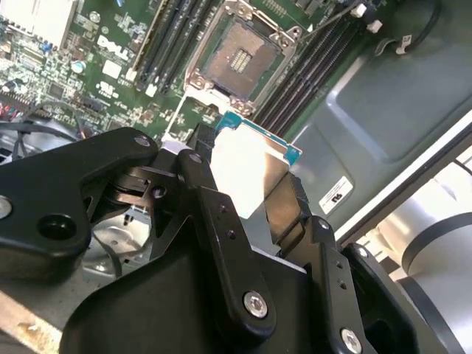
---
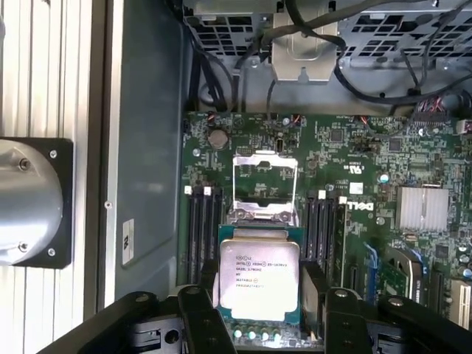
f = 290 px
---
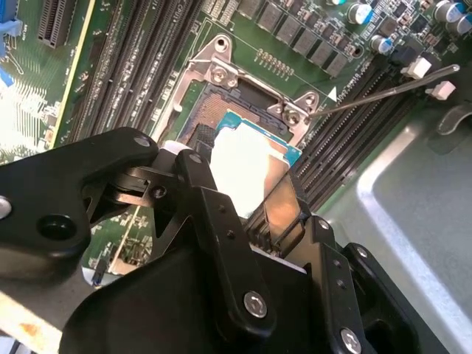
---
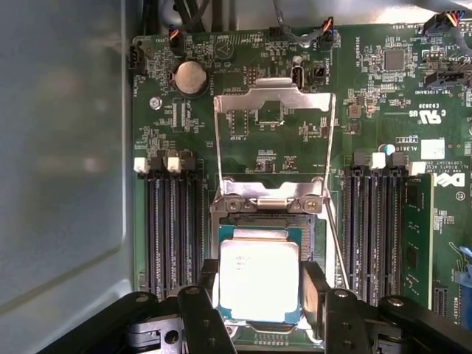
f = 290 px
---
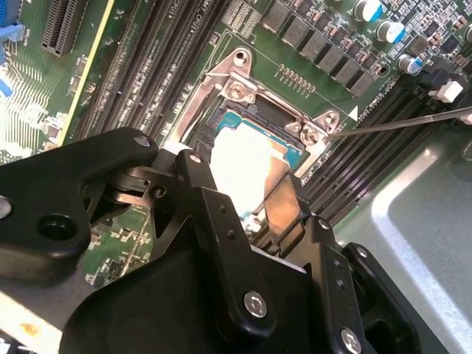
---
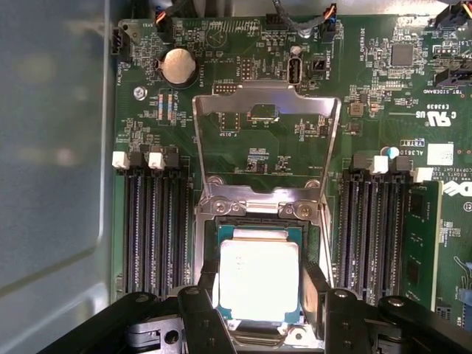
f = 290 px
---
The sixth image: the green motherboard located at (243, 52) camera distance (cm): 16.4
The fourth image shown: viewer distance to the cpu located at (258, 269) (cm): 15.1
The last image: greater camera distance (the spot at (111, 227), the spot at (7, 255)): spot at (111, 227)
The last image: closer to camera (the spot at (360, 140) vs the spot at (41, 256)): spot at (41, 256)
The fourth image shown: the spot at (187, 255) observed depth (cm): 18.5
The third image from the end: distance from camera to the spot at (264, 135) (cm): 18.0
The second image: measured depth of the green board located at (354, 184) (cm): 29.8
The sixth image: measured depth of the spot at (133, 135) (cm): 17.2
